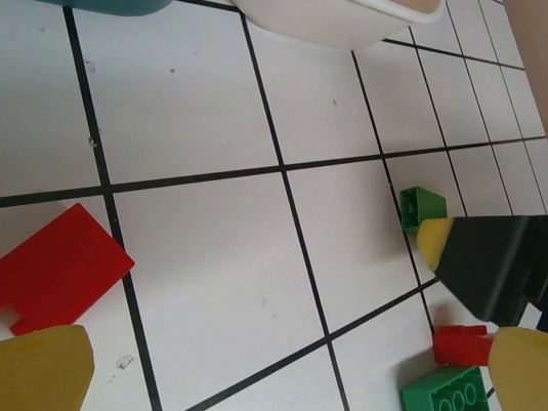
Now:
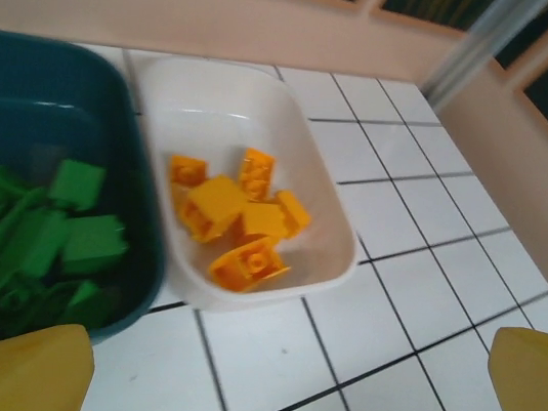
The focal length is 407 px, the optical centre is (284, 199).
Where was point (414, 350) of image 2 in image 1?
[445, 146]
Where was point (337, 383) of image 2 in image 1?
[381, 152]
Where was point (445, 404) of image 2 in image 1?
[465, 201]
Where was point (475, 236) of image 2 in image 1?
[499, 64]
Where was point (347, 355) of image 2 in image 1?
[391, 128]
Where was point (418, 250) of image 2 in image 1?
[455, 55]
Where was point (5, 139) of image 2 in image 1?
out of view
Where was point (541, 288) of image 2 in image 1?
[539, 130]
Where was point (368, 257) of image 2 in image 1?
[412, 41]
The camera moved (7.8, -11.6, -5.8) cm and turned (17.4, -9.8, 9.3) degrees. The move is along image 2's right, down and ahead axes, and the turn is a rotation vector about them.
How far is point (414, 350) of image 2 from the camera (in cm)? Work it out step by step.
Same point in image 1: (445, 146)
Lens distortion: small
With the camera's turn undone = (445, 146) rotated by (-17.4, 9.8, -9.3) degrees = (530, 237)
Shift in x = 530 - 414 = 116 px
Pixels from centre = 530 - 284 = 246 px
Depth = (focal length * move right - pixels from centre * move ahead) / shift = (407 * 7.8 - 246 * (-5.8)) / 116 = (3174.6 - (-1426.8)) / 116 = 4601.4 / 116 = 39.7 cm
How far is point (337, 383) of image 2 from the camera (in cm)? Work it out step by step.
Same point in image 1: (381, 152)
Lens distortion: small
With the camera's turn undone = (381, 152) rotated by (-17.4, 9.8, -9.3) degrees = (460, 255)
Shift in y = 255 - 383 = -128 px
Pixels from centre = 255 - 199 = 56 px
Depth = (focal length * move down - pixels from centre * move ahead) / shift = (407 * (-11.6) - 56 * (-5.8)) / (-128) = (-4721.2 - (-324.8)) / (-128) = -4396.4 / (-128) = 34.3 cm
